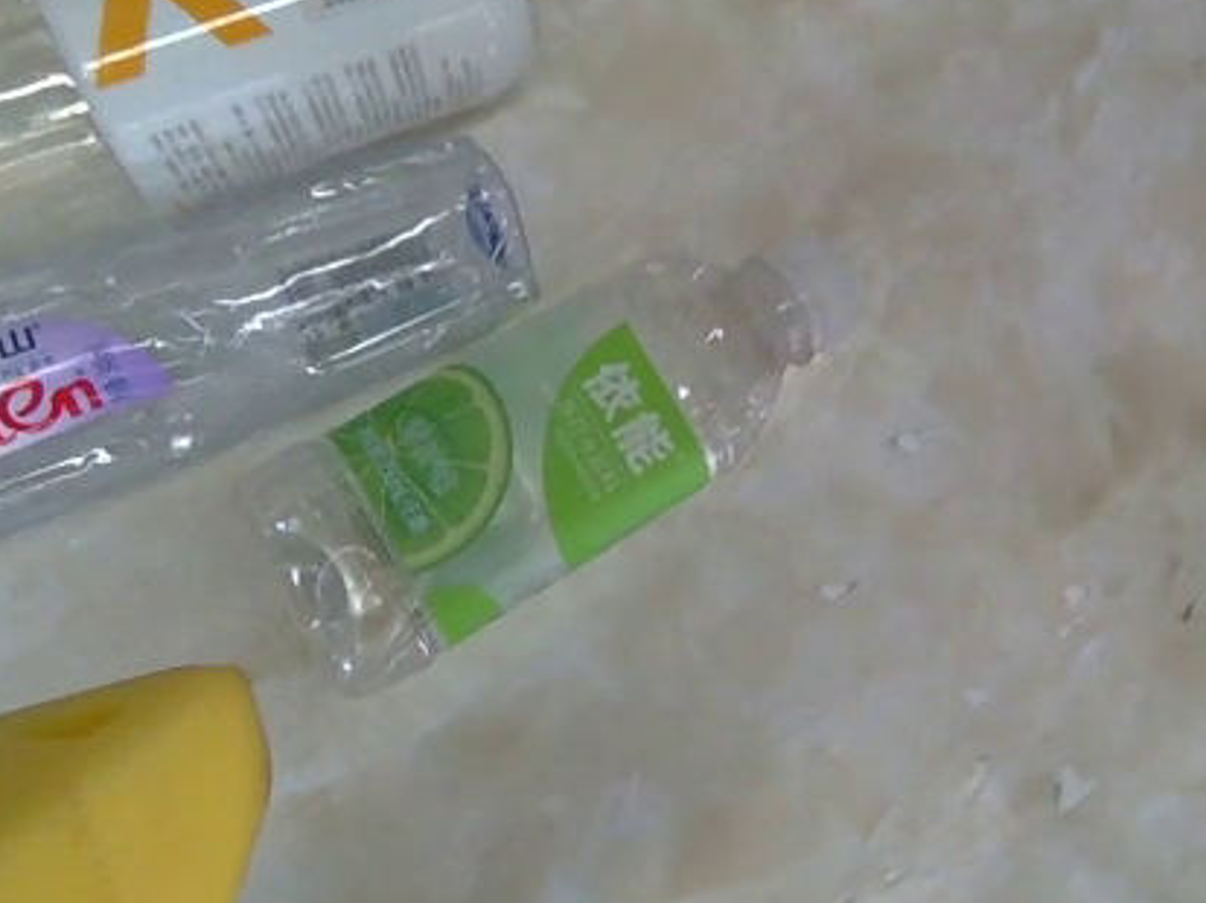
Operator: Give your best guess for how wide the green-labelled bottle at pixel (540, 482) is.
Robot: Approximately 0.056 m.
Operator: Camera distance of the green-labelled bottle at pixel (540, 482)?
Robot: The green-labelled bottle at pixel (540, 482) sits about 0.258 m away.
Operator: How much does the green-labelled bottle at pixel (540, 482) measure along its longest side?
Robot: Best guess, 0.146 m.
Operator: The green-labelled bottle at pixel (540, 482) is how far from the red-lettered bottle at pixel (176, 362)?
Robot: It comes to 0.081 m.
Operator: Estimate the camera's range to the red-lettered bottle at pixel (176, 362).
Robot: Its depth is about 0.243 m.
